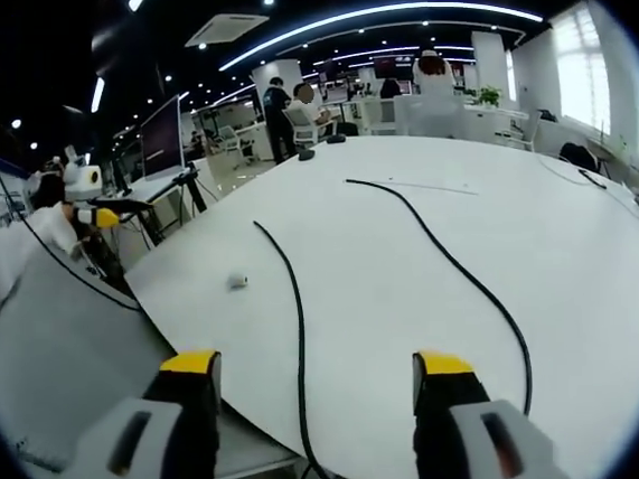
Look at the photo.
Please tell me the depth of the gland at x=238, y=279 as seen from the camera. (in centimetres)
37.9
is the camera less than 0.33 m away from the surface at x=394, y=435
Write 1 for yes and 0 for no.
1
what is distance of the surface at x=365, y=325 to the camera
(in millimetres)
264
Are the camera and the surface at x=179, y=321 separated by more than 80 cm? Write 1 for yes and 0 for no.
0
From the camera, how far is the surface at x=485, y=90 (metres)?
2.115
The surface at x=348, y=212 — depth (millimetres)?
493
